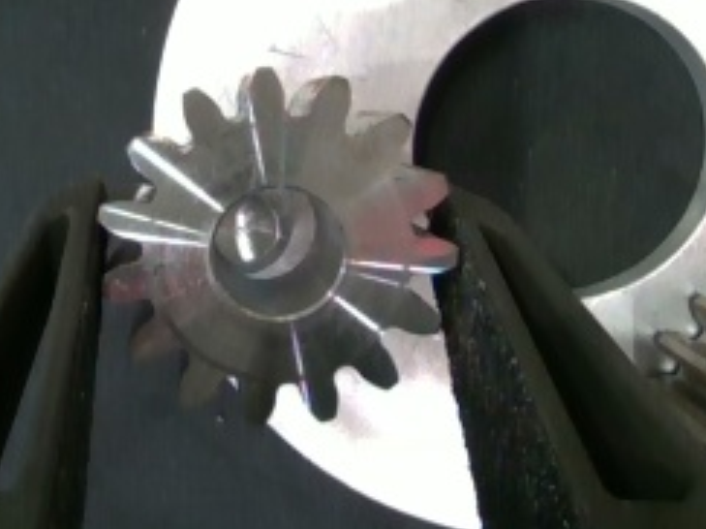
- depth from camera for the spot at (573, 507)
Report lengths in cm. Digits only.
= 8.2
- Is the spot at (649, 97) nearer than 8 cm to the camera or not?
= No
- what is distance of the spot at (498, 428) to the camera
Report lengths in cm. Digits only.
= 10.3
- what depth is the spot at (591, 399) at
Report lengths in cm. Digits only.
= 9.7
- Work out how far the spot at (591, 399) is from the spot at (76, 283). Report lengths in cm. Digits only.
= 5.3
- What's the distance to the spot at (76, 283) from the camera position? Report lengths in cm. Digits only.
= 9.7
